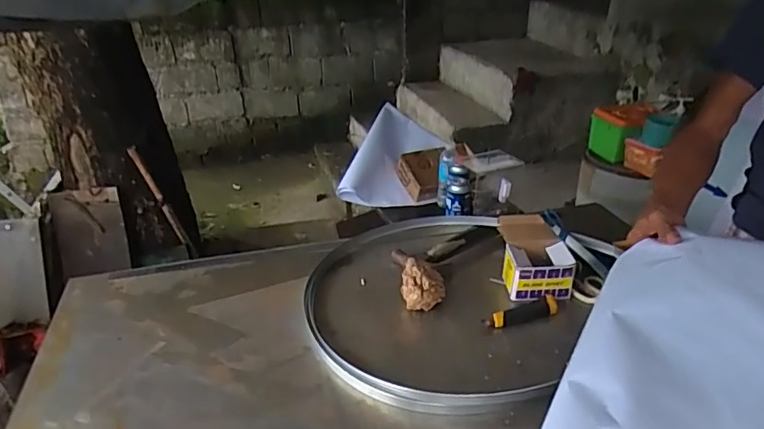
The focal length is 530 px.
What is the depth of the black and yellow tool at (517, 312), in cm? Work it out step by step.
Edge pixels: (486, 326), (557, 302)
Actual span parallel to the image plane ≈ 13.2 cm
Span in pixels = √((557 - 486)² + (326 - 302)²) = 75 px
Depth = focal length × actual span / span in pixels = 530 × 13.2 / 75 = 93.3 cm
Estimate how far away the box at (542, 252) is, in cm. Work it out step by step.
Edge pixels: (534, 213), (534, 300)
Actual span parallel to the image plane ≈ 16.8 cm
Span in pixels = 300 - 213 = 87 px
Depth = focal length × actual span / span in pixels = 530 × 16.8 / 87 = 102.3 cm
